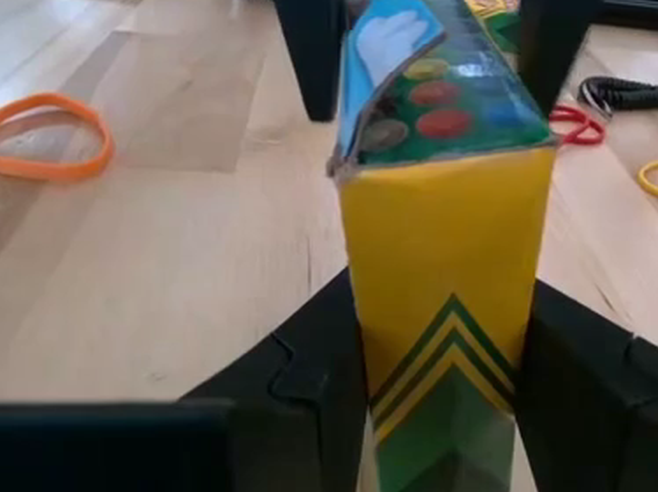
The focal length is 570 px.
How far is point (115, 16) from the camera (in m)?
0.362
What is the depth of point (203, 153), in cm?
24.0
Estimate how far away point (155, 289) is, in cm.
17.4
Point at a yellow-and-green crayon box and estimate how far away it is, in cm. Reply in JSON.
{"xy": [440, 166], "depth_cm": 6.5}
